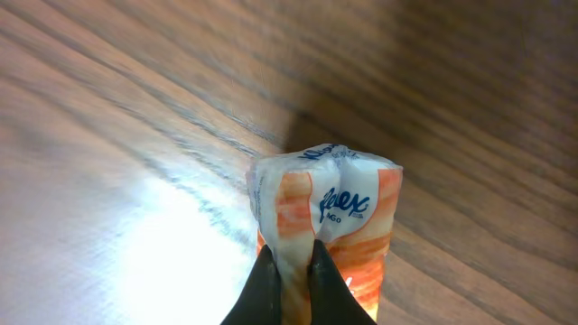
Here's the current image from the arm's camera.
What's the camera depth reading for the spot at (191, 63), in cm? -> Maybe 11.7 centimetres.
What's the camera's distance to the spot at (288, 231), in cm? -> Roughly 8.4 centimetres from the viewpoint.
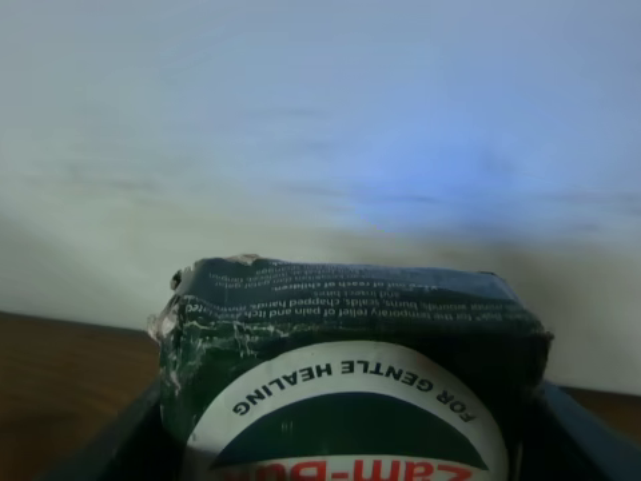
What's the camera depth reading for the spot at (130, 110), in cm? -> Maybe 17.7 centimetres.
What's the camera's distance to the spot at (148, 421), in cm? -> Roughly 6.9 centimetres from the viewpoint.
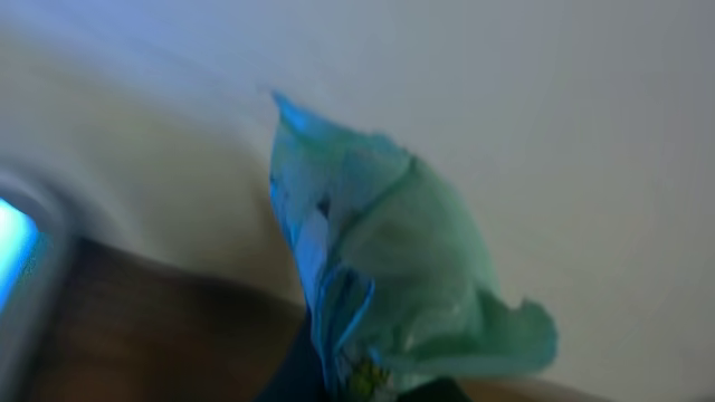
What's the camera depth reading for the spot at (658, 219), in cm? -> Maybe 23.6 centimetres.
What's the camera's distance to the spot at (658, 151), in cm? -> Roughly 19.6 centimetres from the viewpoint.
